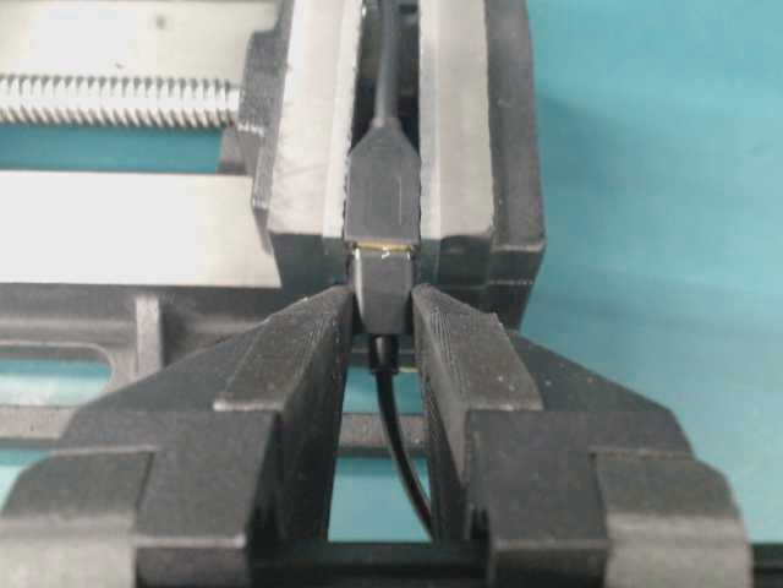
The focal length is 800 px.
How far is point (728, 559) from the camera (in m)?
0.070
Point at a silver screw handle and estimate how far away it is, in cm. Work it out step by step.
Position in the image: (166, 103)
Endpoints: (118, 125), (120, 77)
Apparent size = sqrt((120 - 118)**2 + (125 - 77)**2) = 48 px
Actual size ~ 1.3 cm
Distance from the camera = focal length * actual size / apparent size = 800 * 1.3 / 48 = 21.7 cm
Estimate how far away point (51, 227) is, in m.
0.211
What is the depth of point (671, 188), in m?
0.261
